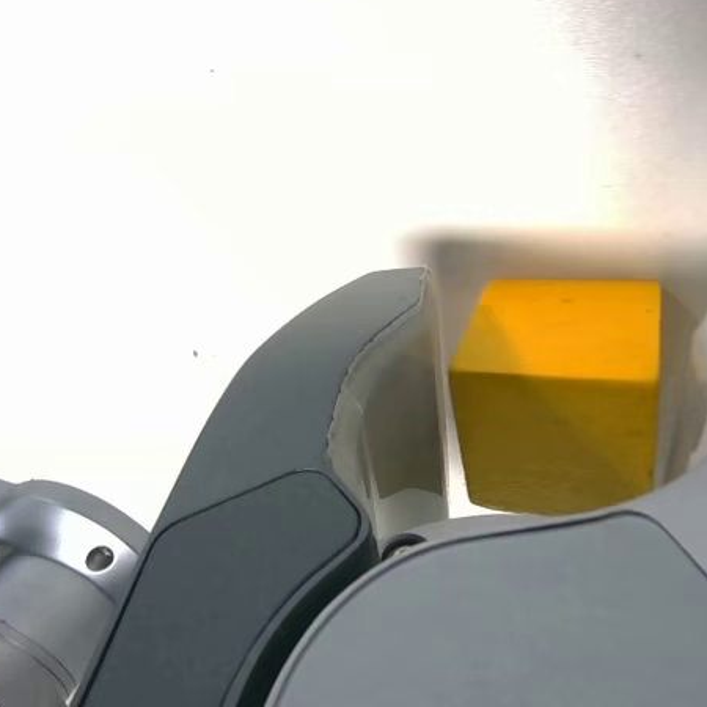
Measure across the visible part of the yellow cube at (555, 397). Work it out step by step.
Physical size ~ 3.8 cm
Endpoints: (453, 397), (657, 397)
Apparent size = 657 - 453 = 204 px
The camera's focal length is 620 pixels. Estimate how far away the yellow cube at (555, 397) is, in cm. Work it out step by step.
Distance from the camera = focal length * physical size / apparent size = 620 * 3.8 / 204 = 11.5 cm
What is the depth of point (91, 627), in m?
0.278
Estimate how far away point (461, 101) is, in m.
0.133
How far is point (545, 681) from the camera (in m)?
0.049
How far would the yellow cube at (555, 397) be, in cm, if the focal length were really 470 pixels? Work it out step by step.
Distance from the camera = focal length * physical size / apparent size = 470 * 3.8 / 204 = 8.8 cm
